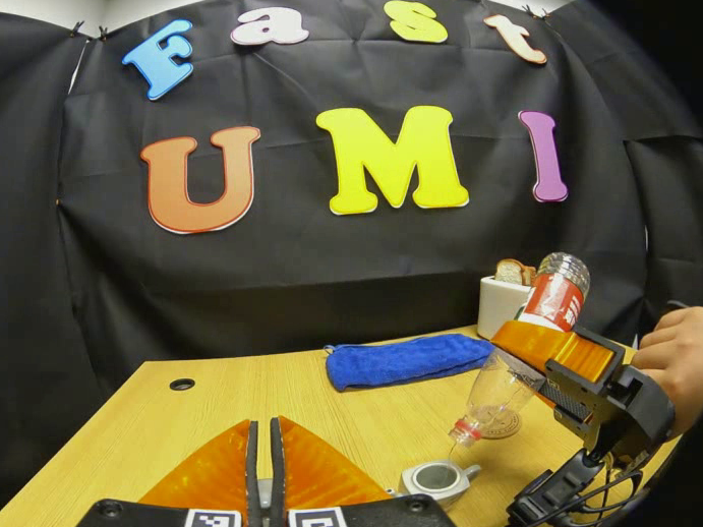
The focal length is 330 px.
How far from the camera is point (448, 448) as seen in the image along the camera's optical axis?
1.143ft

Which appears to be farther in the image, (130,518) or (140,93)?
(140,93)

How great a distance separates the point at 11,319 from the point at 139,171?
0.521 metres

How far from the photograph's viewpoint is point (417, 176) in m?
0.742

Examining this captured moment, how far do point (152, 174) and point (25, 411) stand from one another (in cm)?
73.8

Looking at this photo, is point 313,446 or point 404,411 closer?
point 313,446

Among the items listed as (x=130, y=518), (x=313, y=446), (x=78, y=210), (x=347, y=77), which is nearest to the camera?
(x=130, y=518)

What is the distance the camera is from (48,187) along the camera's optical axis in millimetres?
528

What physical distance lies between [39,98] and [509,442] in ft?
4.289

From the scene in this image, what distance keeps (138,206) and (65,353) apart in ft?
1.522

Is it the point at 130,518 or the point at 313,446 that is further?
the point at 313,446

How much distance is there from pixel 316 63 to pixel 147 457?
3.296 ft

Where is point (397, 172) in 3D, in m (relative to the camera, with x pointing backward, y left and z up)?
(-0.734, -0.116, 0.239)

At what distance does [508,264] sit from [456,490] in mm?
592

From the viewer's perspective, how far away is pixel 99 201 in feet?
2.002

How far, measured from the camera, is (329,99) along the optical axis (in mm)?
717

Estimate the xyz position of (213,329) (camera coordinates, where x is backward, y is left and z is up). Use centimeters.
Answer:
(-69.1, 31.7, -17.4)

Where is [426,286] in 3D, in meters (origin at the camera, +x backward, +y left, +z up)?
(-0.758, -0.181, -0.058)

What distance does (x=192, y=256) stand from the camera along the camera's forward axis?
668mm

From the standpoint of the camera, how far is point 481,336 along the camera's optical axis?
2.430 ft

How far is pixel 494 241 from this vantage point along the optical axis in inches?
30.40

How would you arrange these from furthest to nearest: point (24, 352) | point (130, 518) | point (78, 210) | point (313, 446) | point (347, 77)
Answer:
point (347, 77) > point (78, 210) > point (24, 352) > point (313, 446) > point (130, 518)

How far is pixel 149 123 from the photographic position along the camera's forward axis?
66.6cm
